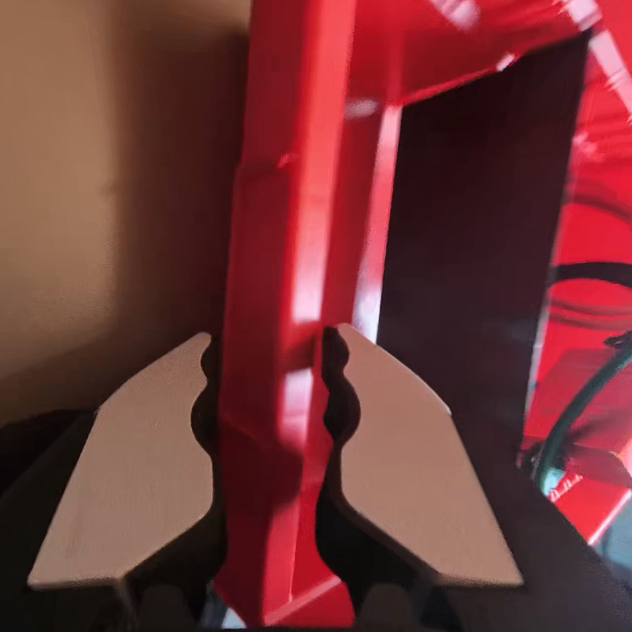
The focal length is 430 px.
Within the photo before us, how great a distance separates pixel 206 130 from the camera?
152mm

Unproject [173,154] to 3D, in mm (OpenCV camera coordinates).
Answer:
(-48, -52, 144)

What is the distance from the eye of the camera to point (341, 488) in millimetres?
74

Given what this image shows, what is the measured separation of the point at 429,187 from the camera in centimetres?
19.4

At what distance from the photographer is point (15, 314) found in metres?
0.11

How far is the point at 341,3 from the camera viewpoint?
0.371 ft

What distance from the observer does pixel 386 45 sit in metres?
0.16

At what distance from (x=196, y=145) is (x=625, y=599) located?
157 mm

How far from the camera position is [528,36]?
0.534ft

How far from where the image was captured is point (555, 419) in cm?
19.3

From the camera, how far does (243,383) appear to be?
0.13m

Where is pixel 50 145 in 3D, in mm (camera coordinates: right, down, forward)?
(-74, -46, 117)

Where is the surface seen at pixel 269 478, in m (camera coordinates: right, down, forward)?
(-0.014, 0.048, 0.120)
